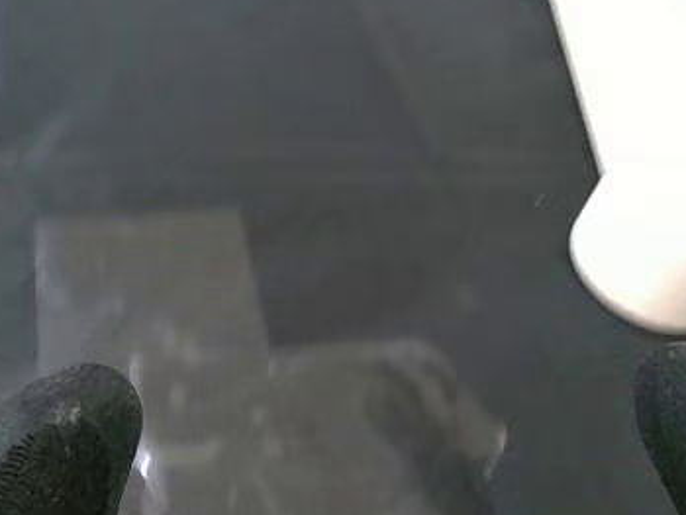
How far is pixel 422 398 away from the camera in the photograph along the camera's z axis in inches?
9.94

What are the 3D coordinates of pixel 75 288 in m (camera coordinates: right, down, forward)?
(-0.085, 0.010, 0.255)

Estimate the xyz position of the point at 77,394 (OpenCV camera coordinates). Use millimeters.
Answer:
(-29, 15, 87)

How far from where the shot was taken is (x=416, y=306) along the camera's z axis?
0.277 meters

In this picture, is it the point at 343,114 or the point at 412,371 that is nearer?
the point at 412,371

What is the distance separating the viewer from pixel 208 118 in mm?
322

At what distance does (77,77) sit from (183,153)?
5.9cm

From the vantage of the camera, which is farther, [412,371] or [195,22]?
[195,22]

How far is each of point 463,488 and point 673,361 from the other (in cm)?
14.9

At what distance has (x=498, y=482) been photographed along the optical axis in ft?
0.778

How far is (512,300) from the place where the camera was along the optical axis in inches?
11.31

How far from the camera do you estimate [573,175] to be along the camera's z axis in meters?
0.339

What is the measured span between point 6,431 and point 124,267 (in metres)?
0.190

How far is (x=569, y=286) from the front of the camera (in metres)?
0.296

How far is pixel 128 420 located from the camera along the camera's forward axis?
0.095 meters

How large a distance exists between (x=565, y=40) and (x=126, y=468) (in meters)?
0.339

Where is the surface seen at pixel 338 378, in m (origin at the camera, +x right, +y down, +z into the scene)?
(-0.001, 0.039, 0.251)

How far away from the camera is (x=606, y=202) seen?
26.8 cm

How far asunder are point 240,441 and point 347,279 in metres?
0.075

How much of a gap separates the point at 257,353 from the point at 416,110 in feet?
0.482
